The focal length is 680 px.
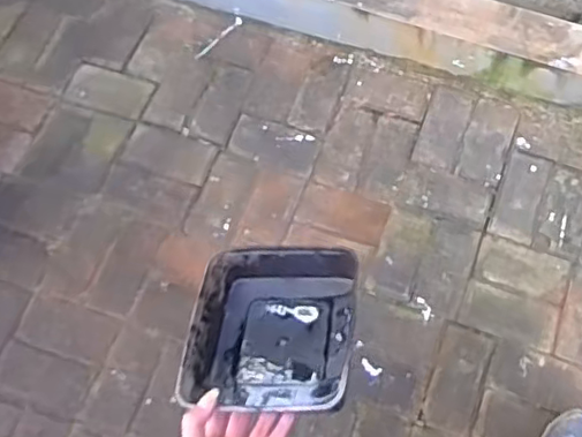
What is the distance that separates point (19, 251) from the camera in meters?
1.655

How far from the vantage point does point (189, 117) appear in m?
1.709

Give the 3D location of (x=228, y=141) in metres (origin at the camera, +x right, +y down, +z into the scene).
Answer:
(-0.141, -0.191, 1.672)

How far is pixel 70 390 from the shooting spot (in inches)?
59.96

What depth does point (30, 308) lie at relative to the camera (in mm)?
1594

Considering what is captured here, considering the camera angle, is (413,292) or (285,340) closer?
(285,340)

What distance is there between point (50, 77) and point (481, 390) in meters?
1.290

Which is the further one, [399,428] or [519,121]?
[519,121]

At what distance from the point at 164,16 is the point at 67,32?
0.815ft

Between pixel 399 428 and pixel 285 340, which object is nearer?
pixel 285 340

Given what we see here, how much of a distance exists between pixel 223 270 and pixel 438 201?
0.922 m

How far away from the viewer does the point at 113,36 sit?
1.821 m

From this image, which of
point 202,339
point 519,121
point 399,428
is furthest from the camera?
point 519,121

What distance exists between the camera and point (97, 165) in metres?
1.699

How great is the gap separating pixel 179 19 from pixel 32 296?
760 mm

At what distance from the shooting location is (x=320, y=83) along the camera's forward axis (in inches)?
66.40

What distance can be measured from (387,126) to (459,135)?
0.576 ft

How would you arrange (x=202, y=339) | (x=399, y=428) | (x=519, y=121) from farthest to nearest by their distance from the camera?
(x=519, y=121) → (x=399, y=428) → (x=202, y=339)

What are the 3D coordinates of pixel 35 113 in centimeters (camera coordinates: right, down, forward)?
(-62.1, -27.0, 180.3)

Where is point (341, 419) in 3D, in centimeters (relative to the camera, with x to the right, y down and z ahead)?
(11.2, 40.1, 143.5)

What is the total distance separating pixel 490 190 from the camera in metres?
1.539

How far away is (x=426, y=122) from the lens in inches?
63.59

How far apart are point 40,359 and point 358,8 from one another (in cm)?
101.9
